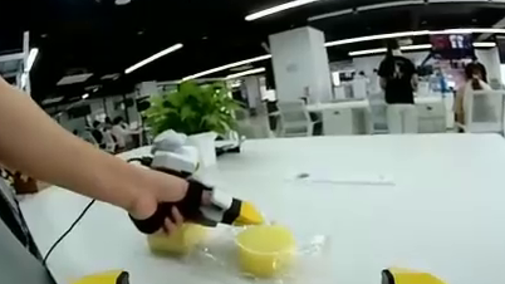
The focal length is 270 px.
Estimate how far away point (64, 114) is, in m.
4.857
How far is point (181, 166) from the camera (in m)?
0.359
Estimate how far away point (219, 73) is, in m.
5.764
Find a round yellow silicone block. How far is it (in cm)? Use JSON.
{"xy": [268, 246], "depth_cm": 32.4}
